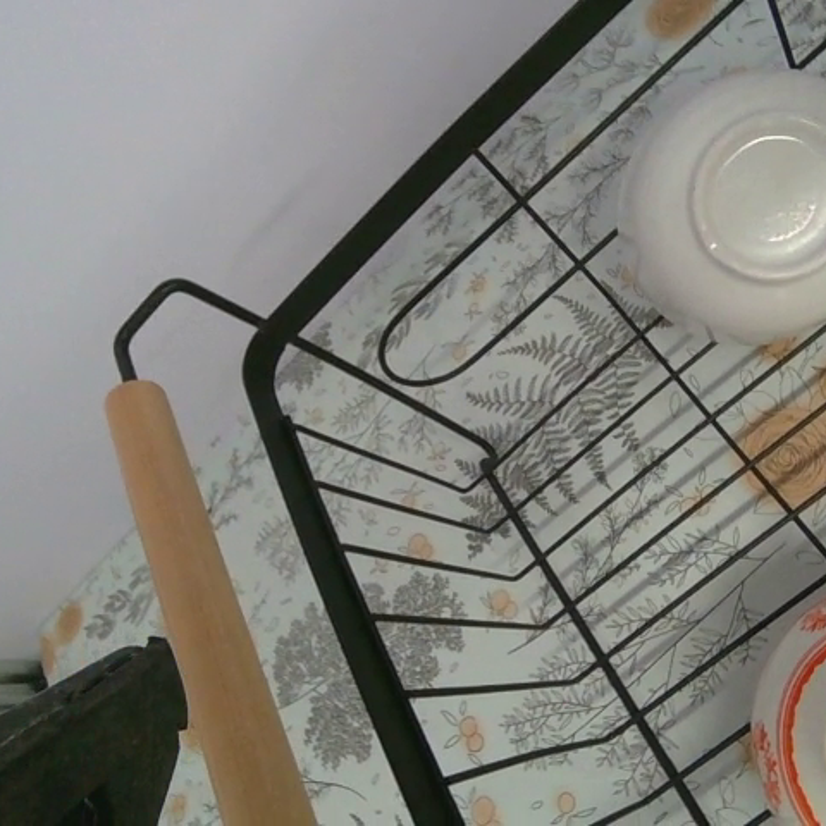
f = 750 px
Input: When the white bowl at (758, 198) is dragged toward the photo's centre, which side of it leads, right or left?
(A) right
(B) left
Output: B
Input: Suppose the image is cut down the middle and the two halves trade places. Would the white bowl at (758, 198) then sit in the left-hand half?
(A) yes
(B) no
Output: A
